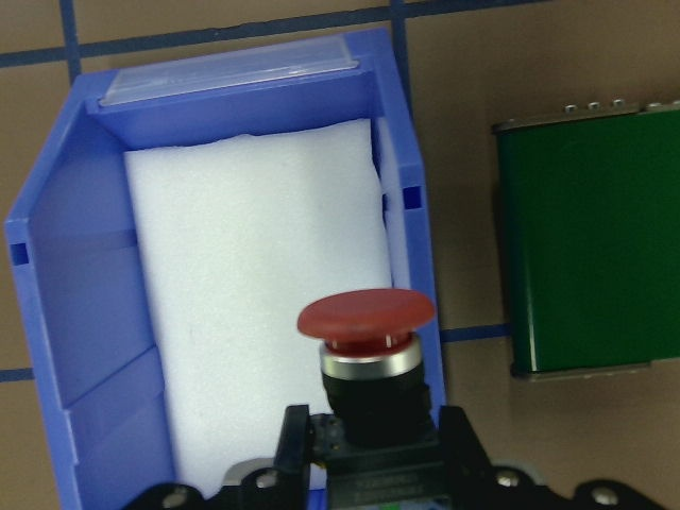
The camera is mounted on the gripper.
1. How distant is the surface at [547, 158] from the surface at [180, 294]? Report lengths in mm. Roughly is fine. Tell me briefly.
The straight-line distance between the surface at [180, 294] and the surface at [547, 158] is 256mm.
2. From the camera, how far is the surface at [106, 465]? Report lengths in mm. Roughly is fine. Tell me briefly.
The surface at [106, 465] sits 275mm from the camera.
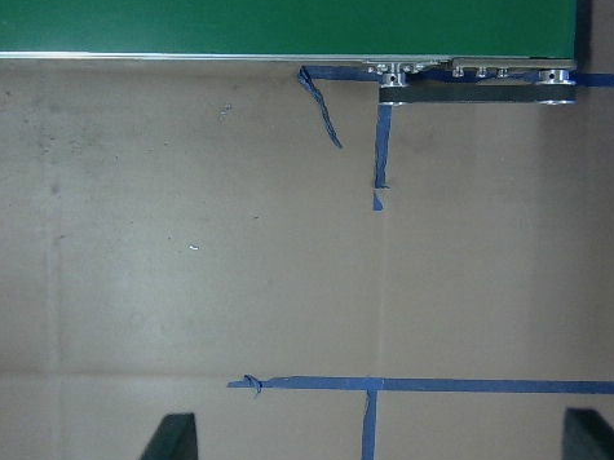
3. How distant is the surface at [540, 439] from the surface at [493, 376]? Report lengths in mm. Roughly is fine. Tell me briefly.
The straight-line distance between the surface at [493, 376] and the surface at [540, 439] is 68mm.
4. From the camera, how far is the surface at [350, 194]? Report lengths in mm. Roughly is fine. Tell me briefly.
The surface at [350, 194] sits 458mm from the camera.
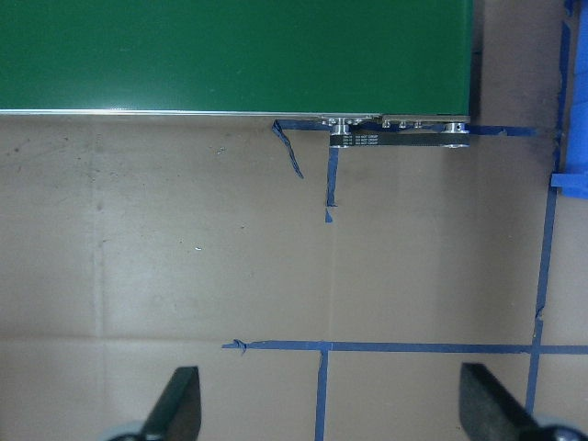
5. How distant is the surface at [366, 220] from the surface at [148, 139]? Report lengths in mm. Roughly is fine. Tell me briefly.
The straight-line distance between the surface at [148, 139] and the surface at [366, 220] is 246mm.
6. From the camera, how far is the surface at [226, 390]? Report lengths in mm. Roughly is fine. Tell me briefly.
The surface at [226, 390] sits 482mm from the camera.
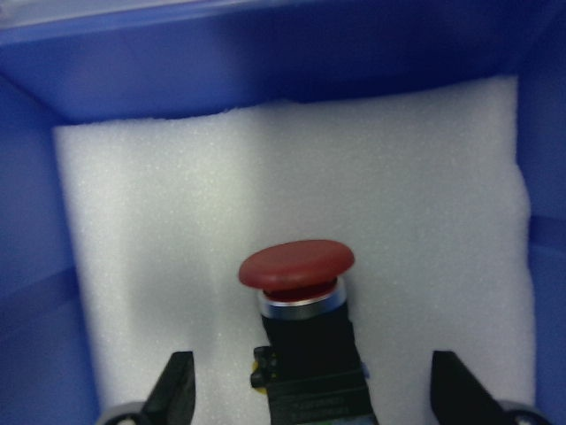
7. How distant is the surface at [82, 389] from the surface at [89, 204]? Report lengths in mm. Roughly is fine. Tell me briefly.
The straight-line distance between the surface at [89, 204] and the surface at [82, 389] is 69mm.
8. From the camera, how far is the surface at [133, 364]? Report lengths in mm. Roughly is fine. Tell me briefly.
The surface at [133, 364] sits 159mm from the camera.
